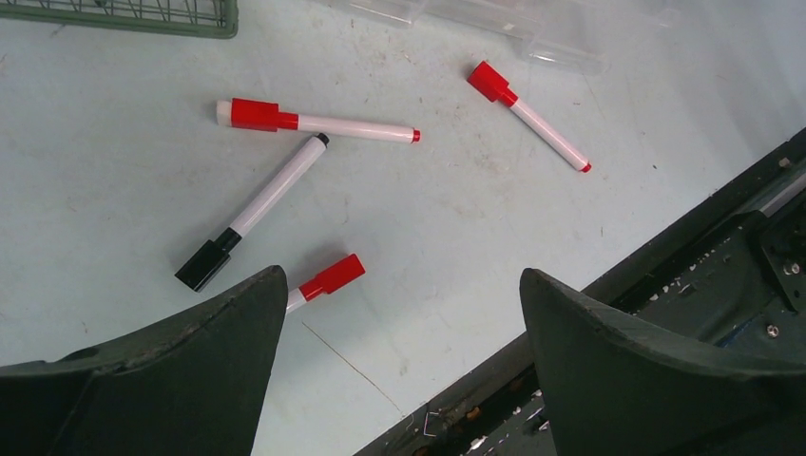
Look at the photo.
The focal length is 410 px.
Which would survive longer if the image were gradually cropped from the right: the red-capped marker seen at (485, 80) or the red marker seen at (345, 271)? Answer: the red marker
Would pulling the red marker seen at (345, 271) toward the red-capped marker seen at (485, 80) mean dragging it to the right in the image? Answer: yes
